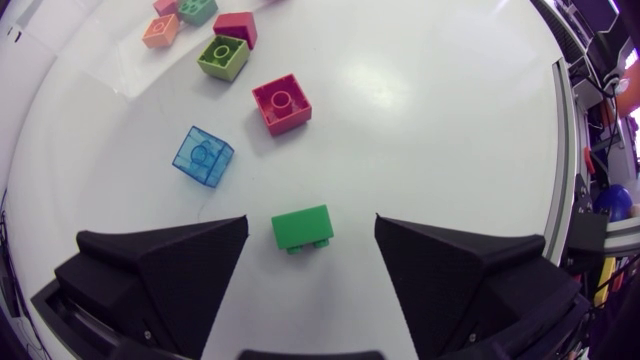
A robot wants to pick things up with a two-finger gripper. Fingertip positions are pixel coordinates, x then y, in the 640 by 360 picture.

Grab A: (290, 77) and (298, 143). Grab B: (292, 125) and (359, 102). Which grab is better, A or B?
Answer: A

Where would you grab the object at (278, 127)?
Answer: [[249, 125], [315, 95]]

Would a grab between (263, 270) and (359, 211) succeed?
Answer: Yes

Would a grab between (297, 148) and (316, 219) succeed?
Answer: No

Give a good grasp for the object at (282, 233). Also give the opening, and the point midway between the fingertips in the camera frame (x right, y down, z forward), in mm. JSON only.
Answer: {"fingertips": [[294, 194], [313, 263]], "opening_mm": 47, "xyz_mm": [-4, 43, 143]}

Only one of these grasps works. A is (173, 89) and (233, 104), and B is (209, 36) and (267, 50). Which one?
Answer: B

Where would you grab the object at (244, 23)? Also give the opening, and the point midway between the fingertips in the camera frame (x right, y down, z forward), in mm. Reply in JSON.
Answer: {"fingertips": [[199, 44], [270, 62]], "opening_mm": 80, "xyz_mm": [-70, -98, 174]}

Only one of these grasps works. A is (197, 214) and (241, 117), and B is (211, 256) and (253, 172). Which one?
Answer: A

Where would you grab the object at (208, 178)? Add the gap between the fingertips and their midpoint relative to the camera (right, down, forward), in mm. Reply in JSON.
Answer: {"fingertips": [[187, 186], [227, 132]], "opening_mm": 50, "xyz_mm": [-76, -3, 154]}

